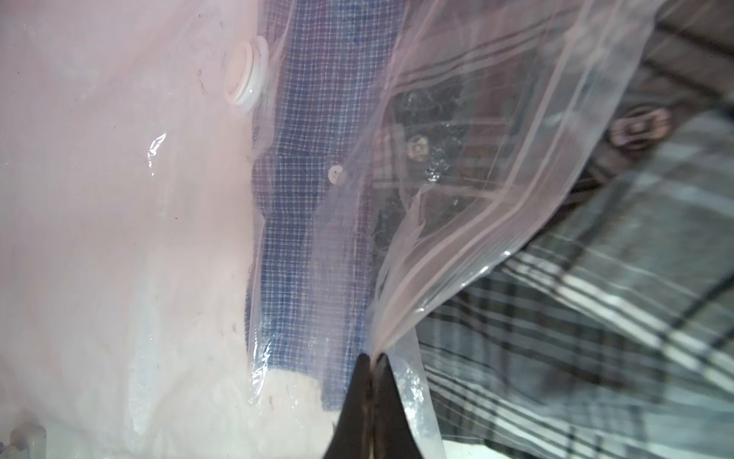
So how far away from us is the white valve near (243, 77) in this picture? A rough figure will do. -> 21 cm
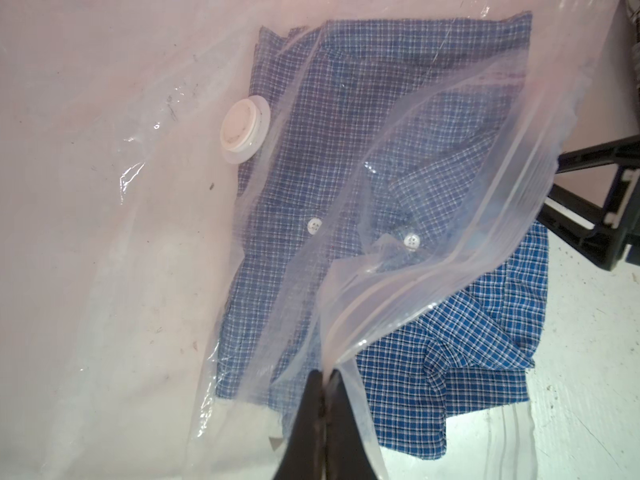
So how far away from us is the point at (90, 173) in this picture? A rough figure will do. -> 24 cm
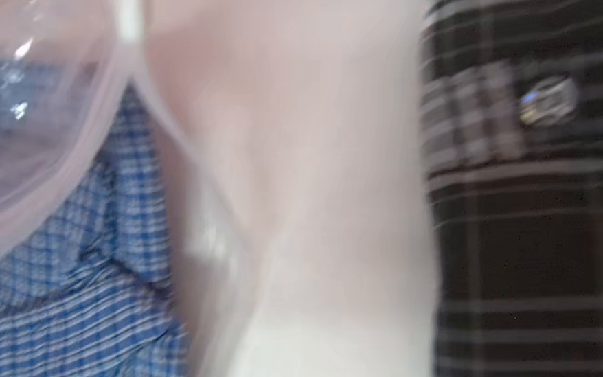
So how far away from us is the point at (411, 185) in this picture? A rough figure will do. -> 18 cm
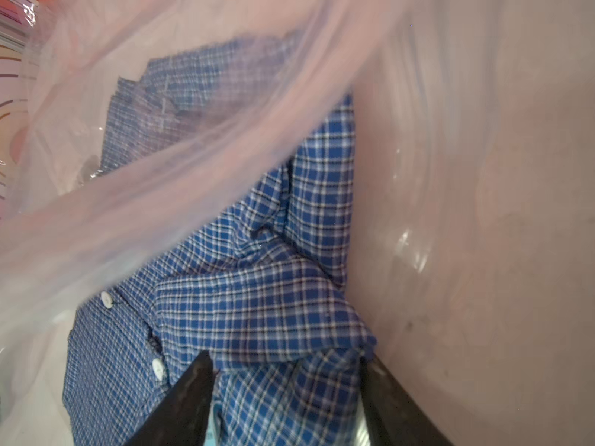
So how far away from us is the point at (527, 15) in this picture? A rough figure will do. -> 8 cm
